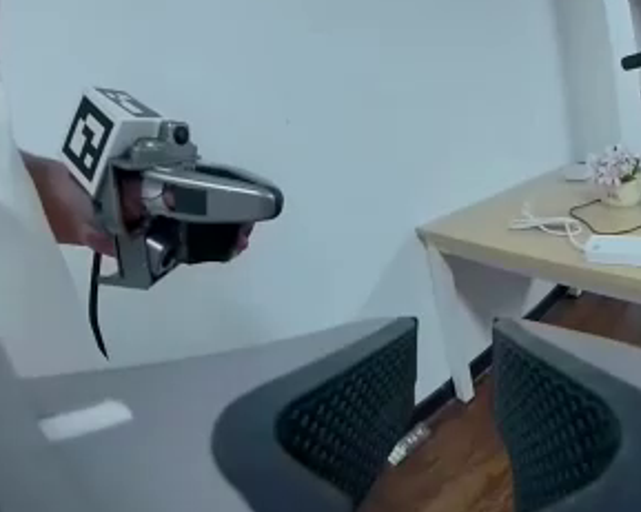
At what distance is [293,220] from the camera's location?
92.4cm

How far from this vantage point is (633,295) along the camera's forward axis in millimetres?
469

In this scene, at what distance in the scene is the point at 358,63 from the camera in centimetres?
86.7

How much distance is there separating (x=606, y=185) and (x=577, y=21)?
3.965 feet

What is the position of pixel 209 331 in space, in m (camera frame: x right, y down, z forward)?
(-0.278, 0.190, 0.909)

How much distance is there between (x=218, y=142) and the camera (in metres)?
0.81

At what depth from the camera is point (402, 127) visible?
0.97 meters

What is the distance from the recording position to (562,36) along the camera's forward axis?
1.17 metres

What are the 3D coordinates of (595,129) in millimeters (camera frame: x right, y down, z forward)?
(1452, -627, 1295)

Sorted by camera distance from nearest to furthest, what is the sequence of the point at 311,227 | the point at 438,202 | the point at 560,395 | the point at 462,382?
the point at 560,395 < the point at 311,227 < the point at 438,202 < the point at 462,382

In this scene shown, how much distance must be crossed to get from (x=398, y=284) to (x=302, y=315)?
320mm

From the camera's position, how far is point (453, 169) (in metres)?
1.09

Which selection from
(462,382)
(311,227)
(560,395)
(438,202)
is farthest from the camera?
(462,382)

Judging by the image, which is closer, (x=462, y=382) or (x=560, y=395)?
(x=560, y=395)

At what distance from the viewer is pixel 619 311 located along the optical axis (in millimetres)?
1261

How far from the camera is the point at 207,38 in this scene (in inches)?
28.63

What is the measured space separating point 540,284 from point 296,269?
47.08 inches

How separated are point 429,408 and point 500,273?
61.3 cm

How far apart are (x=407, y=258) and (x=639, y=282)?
2.340ft

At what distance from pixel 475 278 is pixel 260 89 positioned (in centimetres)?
98.0

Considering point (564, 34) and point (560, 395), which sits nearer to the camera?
point (560, 395)

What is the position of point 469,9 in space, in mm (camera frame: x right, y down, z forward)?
(500, -916, 941)

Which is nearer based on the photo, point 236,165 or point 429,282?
point 236,165
